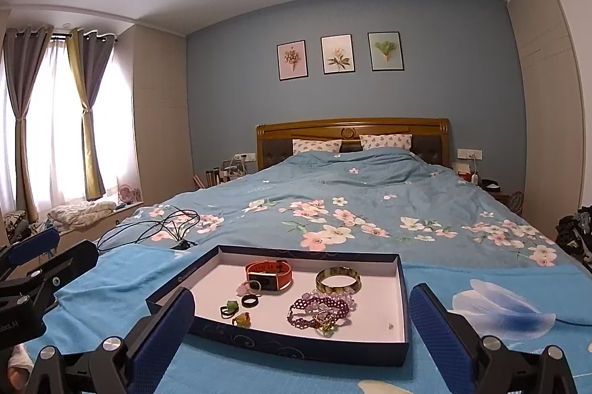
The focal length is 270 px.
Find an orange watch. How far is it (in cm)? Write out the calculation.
Position in the image: (271, 281)
Edges: (247, 276), (292, 275)
Size in the image = sqrt((292 - 247)^2 + (276 - 275)^2) = 45 px
True size ≈ 6.2 cm
Depth = focal length * true size / size in the image = 270 * 6.2 / 45 = 37.2 cm
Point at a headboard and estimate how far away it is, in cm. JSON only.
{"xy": [429, 132], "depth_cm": 200.1}
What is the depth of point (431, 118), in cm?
198.5
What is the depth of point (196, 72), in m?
2.62
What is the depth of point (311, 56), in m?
2.20
